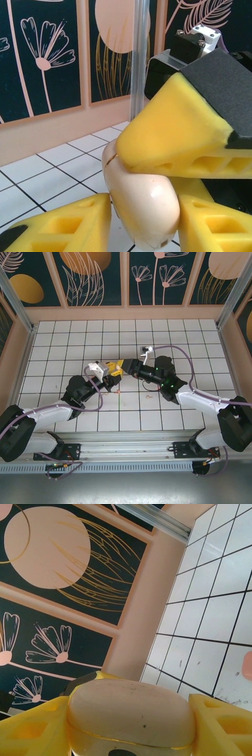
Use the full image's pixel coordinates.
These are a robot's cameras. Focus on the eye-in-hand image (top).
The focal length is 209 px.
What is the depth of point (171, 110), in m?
0.073
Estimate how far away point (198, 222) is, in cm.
6.5
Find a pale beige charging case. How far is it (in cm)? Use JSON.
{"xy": [142, 203], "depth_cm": 7.1}
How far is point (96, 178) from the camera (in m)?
0.501
